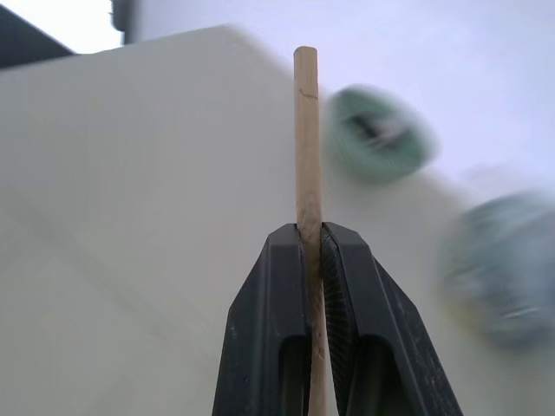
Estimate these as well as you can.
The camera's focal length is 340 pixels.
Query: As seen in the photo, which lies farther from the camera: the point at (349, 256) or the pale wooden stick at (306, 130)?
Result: The pale wooden stick at (306, 130).
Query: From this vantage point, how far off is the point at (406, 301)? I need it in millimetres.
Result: 66mm.
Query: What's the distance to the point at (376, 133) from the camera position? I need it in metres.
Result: 0.414m.
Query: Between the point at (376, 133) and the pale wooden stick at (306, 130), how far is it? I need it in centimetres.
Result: 33.8cm.
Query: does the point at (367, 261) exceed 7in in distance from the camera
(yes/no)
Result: No.
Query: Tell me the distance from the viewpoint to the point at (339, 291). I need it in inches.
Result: 2.7in.
